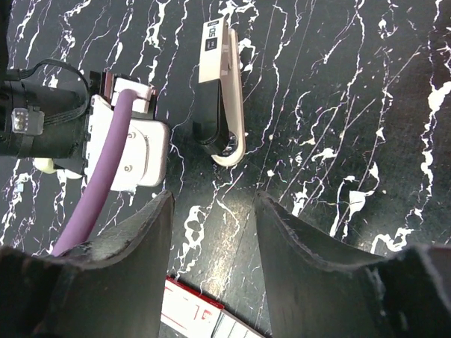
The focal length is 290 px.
from the fingertips, is the stapler at (218,113) under 20 centimeters away
(a) Yes
(b) No
(a) Yes
